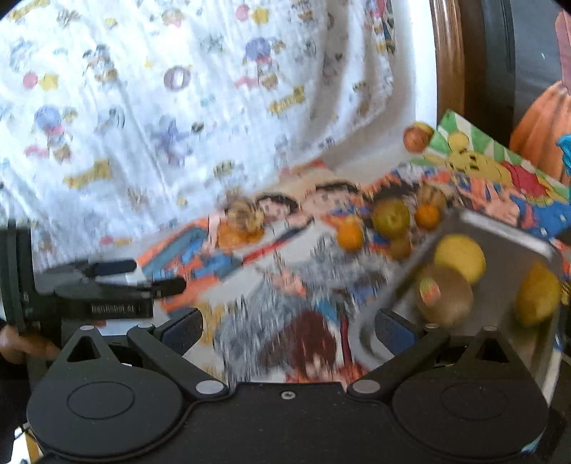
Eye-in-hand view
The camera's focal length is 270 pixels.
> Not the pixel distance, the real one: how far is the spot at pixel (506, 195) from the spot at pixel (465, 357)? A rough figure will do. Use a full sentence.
The direct distance between the spot at pixel (506, 195) and the spot at pixel (465, 357) works out to 43 cm.
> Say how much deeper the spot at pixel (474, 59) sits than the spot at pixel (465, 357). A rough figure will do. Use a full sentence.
The spot at pixel (474, 59) is farther from the camera than the spot at pixel (465, 357) by 37 cm.
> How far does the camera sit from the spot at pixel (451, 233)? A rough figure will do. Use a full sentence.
The z-distance from the camera to the spot at pixel (451, 233) is 33 cm.
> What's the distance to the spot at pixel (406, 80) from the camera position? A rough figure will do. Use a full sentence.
The depth of the spot at pixel (406, 80) is 53 cm.
